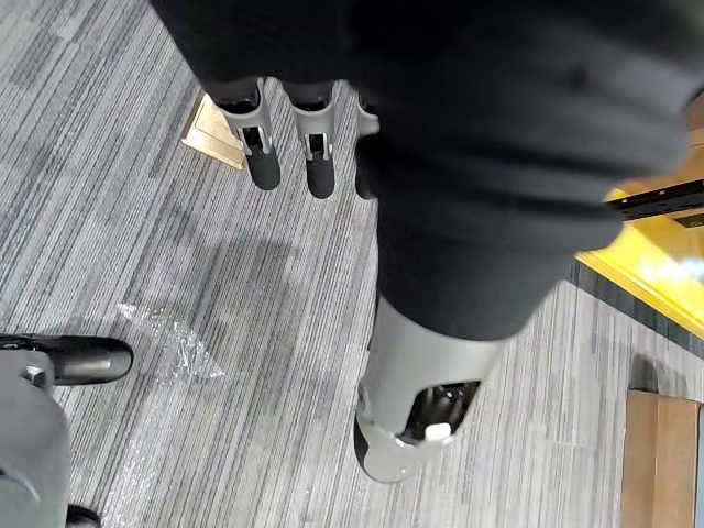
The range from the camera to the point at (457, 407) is 10.3 cm.
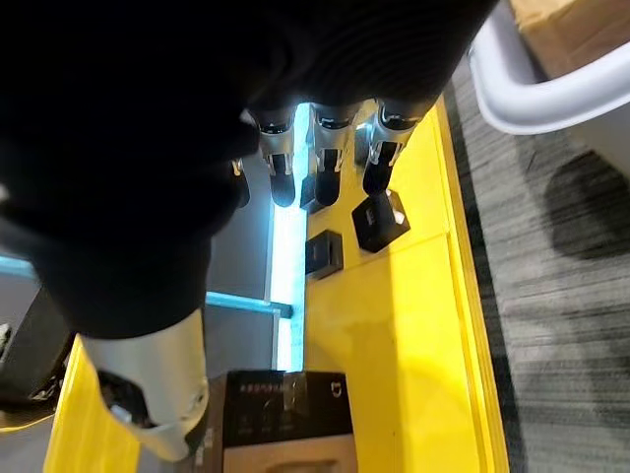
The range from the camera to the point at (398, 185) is 62.0 cm.
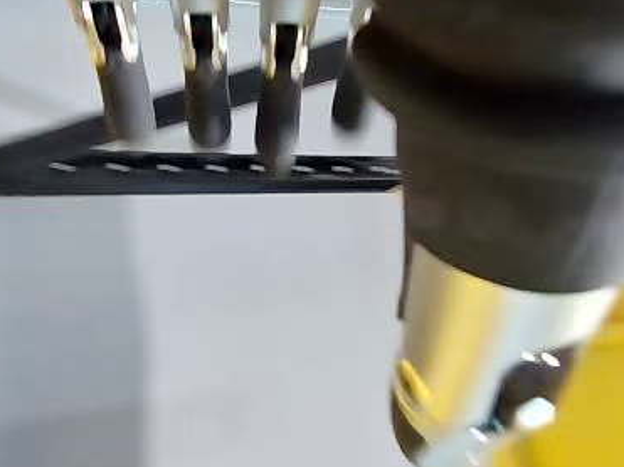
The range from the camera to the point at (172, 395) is 73.8 cm.
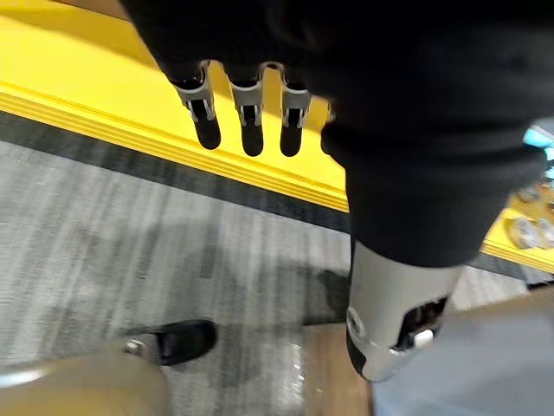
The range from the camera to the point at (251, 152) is 18.2 cm.
